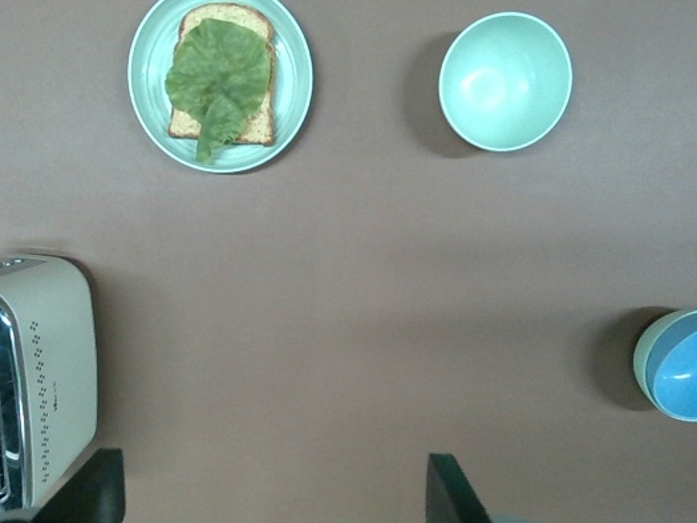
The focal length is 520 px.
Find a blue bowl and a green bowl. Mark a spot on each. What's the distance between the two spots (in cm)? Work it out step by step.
Blue bowl: pixel (689, 373), depth ≈ 60.7 cm
Green bowl: pixel (506, 74), depth ≈ 56.0 cm
Gap across the image ≈ 41.1 cm
Depth gap = 60.7 - 56.0 = 4.7 cm
Distance = √(gap across the image² + depth gap²) = √(41.1² + 4.7²) = 41.4 cm
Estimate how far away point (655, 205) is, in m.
0.597
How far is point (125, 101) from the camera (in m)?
0.582
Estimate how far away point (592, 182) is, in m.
0.592
